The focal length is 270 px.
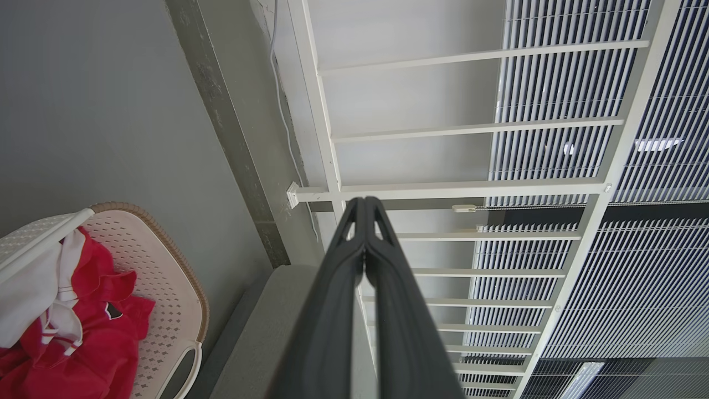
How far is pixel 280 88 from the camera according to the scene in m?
0.922

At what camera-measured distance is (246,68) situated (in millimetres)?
714

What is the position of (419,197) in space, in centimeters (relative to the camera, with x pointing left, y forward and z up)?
(-21.2, 87.9, -2.2)

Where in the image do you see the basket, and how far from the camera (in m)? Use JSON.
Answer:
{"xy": [166, 288], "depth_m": 0.441}

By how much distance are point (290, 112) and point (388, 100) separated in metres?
0.366

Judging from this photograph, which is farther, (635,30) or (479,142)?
(479,142)

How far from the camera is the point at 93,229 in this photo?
14.19 inches

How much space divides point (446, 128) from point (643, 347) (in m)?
1.656

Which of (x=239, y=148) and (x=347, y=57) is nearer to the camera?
(x=239, y=148)

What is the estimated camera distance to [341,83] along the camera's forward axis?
96.0 centimetres

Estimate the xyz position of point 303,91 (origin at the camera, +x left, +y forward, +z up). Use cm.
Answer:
(18.2, 98.0, 35.8)

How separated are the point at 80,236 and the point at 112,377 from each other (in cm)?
19.8

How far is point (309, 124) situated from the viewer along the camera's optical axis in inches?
40.85

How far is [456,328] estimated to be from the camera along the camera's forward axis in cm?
123.0

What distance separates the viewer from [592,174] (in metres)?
0.830

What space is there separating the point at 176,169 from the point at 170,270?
245 millimetres

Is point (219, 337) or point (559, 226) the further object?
point (559, 226)

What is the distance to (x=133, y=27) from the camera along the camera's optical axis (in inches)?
18.74
